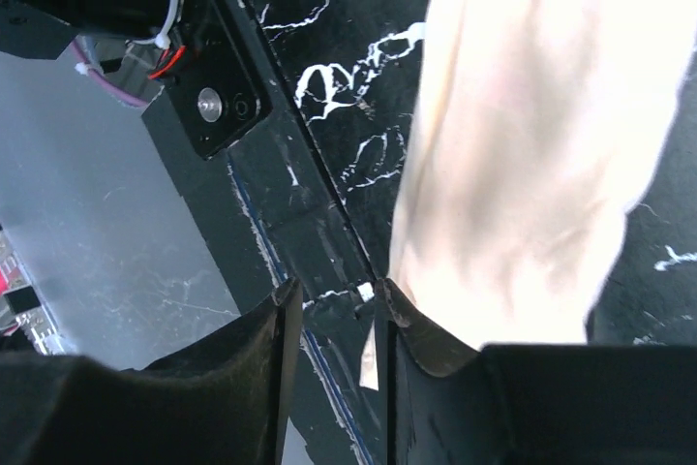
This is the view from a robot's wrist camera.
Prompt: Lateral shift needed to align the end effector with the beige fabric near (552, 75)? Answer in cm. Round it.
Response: 8 right

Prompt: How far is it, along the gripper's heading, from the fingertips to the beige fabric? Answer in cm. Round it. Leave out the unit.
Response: 5

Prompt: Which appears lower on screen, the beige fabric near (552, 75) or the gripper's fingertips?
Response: the gripper's fingertips

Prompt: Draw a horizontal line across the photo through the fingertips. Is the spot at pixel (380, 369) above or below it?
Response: below

